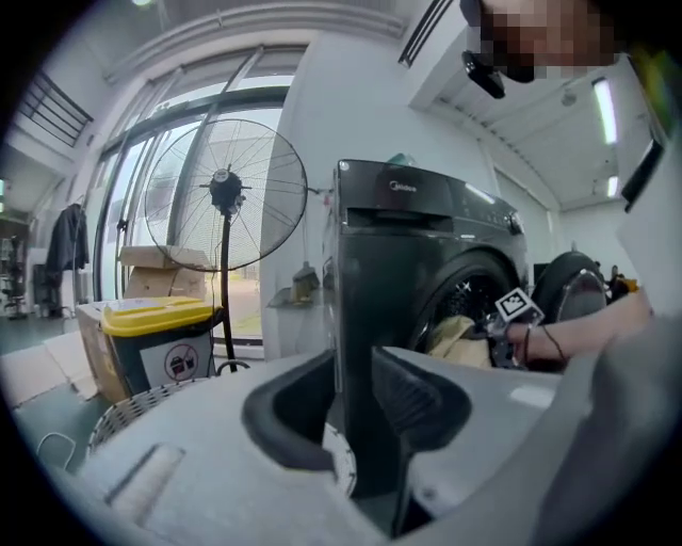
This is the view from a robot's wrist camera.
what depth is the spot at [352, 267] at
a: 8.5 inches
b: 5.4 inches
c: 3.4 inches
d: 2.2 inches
a: 8.5 inches
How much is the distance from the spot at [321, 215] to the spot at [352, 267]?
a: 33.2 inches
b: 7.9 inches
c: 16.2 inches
a: 33.2 inches
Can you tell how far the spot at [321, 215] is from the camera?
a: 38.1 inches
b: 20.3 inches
a: 38.1 inches
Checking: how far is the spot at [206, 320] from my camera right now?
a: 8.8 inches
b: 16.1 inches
b: 16.1 inches
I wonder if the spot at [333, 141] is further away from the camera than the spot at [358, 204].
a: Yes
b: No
a: Yes
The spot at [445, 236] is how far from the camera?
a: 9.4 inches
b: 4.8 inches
a: 9.4 inches
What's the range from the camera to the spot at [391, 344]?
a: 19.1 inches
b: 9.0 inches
b: 9.0 inches
